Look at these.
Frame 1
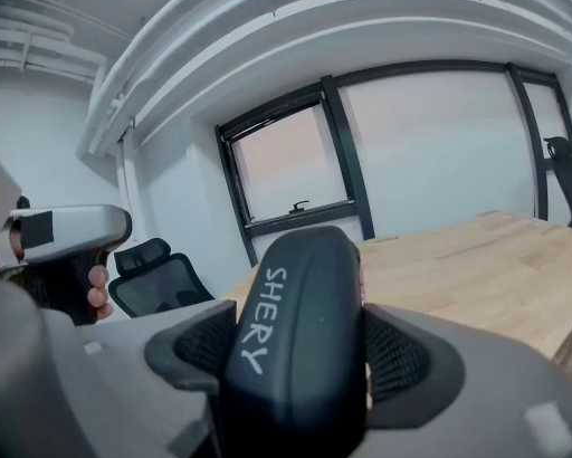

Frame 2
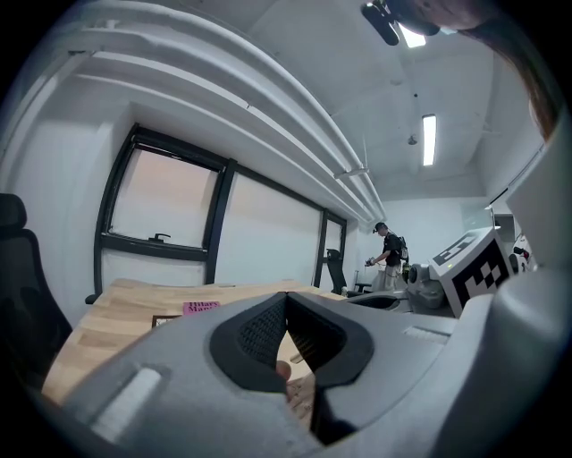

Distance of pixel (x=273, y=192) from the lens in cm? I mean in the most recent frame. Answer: 159
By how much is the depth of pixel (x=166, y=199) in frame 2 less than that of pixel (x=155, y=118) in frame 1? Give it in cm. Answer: 22
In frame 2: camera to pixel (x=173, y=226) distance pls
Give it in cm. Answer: 90
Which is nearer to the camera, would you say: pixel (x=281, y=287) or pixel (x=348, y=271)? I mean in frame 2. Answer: pixel (x=281, y=287)
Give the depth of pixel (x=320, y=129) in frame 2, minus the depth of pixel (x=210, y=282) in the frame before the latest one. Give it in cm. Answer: -25
